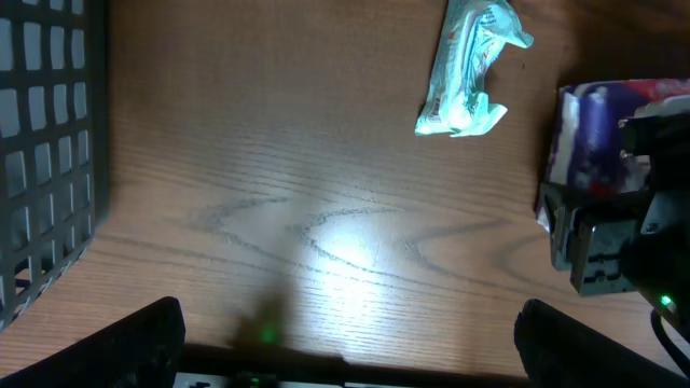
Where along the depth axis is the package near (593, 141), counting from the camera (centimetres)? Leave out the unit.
29.1
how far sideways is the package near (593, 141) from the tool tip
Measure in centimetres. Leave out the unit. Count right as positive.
+20.6
